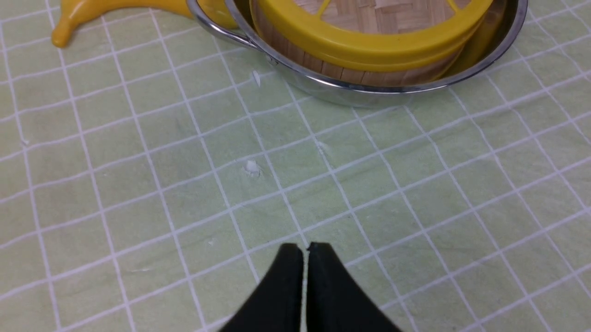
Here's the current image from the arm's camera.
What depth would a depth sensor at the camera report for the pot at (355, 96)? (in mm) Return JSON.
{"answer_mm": 336}

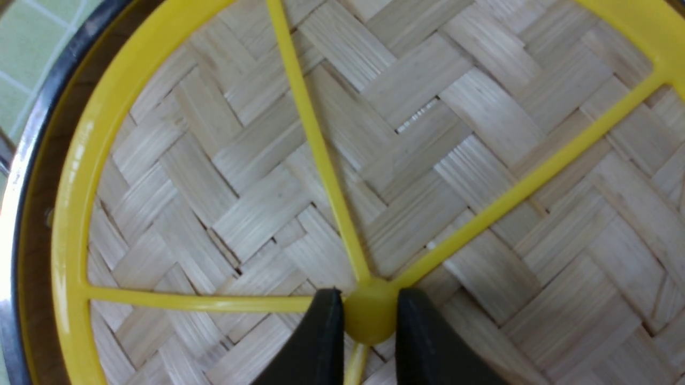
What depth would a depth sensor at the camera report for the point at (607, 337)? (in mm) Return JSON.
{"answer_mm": 120}

